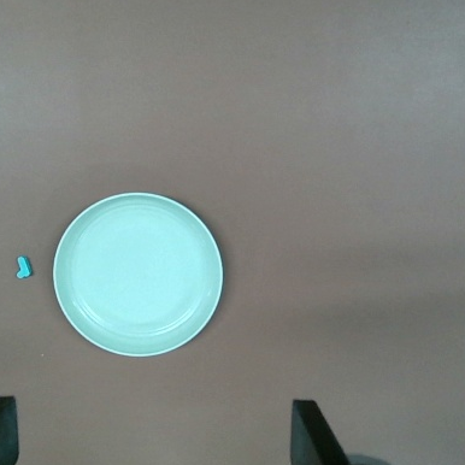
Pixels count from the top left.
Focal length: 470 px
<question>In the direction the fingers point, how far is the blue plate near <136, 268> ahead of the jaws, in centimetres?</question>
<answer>Approx. 40.5 centimetres</answer>
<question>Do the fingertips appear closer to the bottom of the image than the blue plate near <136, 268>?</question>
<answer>Yes</answer>
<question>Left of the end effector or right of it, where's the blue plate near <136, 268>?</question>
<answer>Left</answer>
